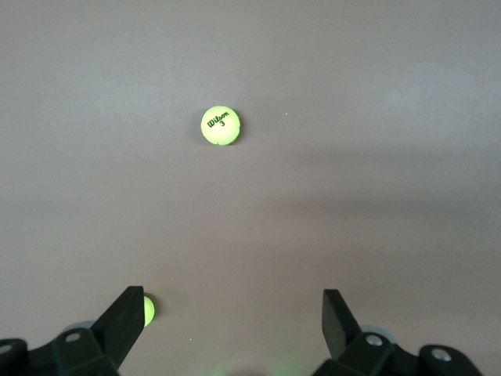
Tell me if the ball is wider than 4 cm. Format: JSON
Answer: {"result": true}
